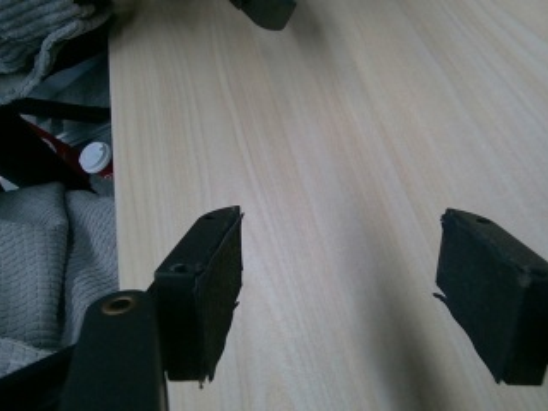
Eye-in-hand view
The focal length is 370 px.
Determine the additional camera distance of the spot at <67, 303> over the spot at <444, 261>. No need to be exact. Approximately 21 centimetres.
For this image, determine the depth of the spot at <437, 247>. No need to be exact. About 14 centimetres from the camera.
Which sits in front relative to the camera, the spot at <86, 21> or the spot at <403, 206>? Should be the spot at <403, 206>.
Is the spot at <26, 319> further away from the camera than the spot at <341, 29>? (Y/N) Y.
Distance between the spot at <26, 319> and the spot at <444, 261> please
No need to be exact. 30 centimetres
